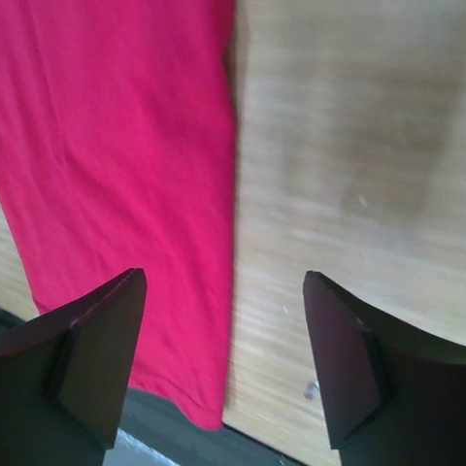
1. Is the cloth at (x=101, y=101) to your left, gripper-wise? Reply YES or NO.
YES
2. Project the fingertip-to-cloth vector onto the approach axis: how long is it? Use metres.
Close to 0.101 m.
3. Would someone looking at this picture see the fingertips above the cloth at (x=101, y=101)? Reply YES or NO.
NO.
